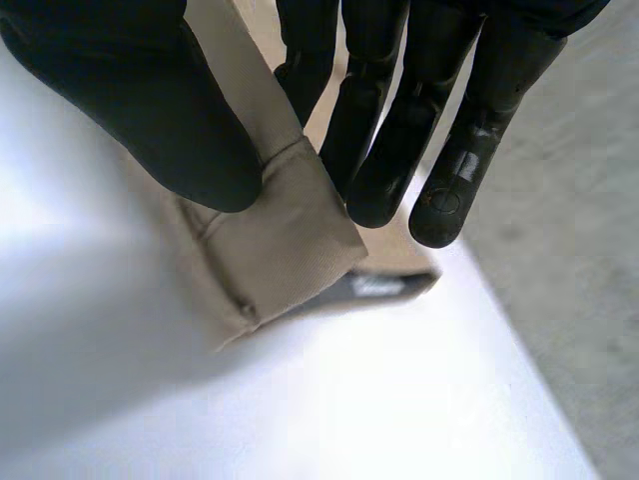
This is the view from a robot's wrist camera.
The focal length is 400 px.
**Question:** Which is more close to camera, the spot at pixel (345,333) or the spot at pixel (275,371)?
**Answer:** the spot at pixel (275,371)

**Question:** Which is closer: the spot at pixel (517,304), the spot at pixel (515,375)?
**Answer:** the spot at pixel (515,375)

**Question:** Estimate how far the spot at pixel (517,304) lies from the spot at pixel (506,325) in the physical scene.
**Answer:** 0.04 m

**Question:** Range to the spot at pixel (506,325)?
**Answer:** 0.59 m

